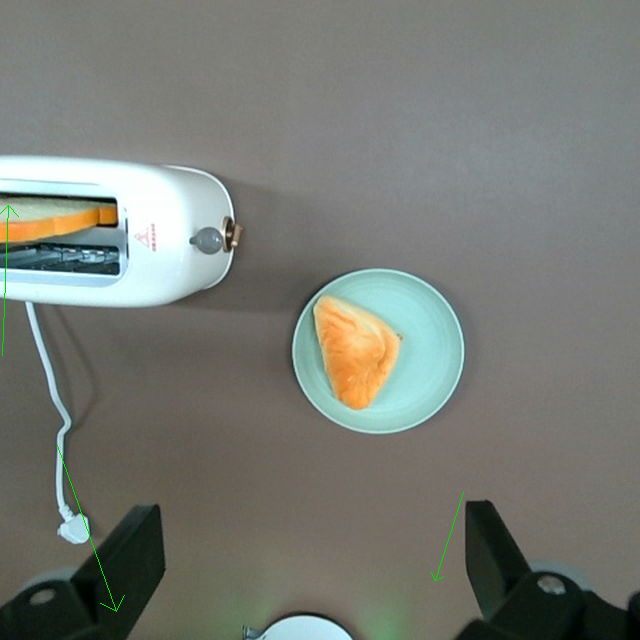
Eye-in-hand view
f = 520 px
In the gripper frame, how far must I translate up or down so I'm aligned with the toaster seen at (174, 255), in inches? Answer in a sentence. According to the wrist camera, the toaster seen at (174, 255) sits relative to the claw's center line at 2.9 in up.
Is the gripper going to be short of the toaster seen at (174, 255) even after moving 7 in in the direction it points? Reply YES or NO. YES.
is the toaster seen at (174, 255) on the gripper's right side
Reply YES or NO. NO.
